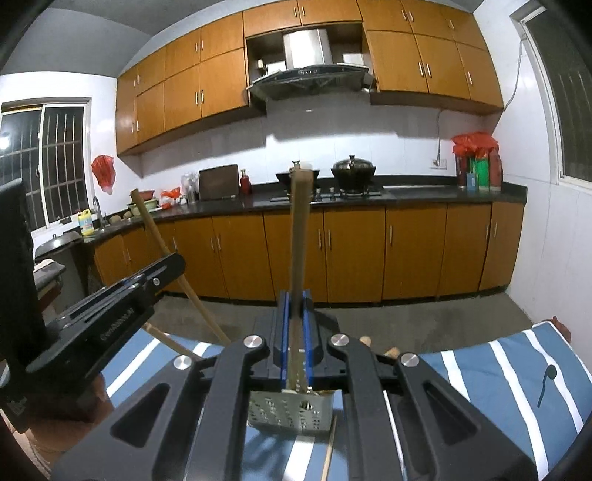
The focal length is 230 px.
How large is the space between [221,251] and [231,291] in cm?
34.0

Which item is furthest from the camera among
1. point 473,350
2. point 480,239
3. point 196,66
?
point 196,66

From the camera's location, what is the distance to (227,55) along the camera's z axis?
128.8 cm

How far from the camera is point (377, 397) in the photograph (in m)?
0.05

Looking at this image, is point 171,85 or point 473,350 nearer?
point 473,350

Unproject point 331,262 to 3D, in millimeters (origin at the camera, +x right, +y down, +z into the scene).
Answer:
(240, 141, 1470)

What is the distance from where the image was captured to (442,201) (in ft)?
3.90

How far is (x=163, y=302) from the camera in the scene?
181.0cm

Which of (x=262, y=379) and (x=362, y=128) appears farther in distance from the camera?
(x=362, y=128)

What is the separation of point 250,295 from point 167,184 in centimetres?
155.6

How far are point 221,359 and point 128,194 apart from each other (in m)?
2.77

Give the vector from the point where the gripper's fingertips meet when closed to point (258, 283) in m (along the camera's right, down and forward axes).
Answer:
(-0.266, 0.270, 1.505)

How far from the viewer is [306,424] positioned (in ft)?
0.77

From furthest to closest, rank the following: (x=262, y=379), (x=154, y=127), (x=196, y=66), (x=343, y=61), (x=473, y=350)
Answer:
(x=154, y=127) → (x=343, y=61) → (x=196, y=66) → (x=473, y=350) → (x=262, y=379)

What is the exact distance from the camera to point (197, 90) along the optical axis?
1428mm

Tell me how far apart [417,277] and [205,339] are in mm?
1498

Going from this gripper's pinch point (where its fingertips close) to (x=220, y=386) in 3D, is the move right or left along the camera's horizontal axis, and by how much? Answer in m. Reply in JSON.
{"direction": "left", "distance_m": 0.022}

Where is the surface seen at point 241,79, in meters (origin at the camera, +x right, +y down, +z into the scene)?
(-0.394, -1.209, 1.351)

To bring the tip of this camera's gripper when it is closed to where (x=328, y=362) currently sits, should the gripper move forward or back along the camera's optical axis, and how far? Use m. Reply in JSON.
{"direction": "back", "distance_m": 0.060}

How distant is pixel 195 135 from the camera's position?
1.96 m

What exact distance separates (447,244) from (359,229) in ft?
2.07

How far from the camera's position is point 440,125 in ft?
4.86

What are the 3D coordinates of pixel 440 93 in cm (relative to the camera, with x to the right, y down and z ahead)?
(103.6, -105.1, 111.2)

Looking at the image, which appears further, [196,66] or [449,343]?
[196,66]

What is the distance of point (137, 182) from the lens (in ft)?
7.07

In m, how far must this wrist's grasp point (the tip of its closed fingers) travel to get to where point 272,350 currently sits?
0.06

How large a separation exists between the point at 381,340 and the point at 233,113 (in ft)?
6.39
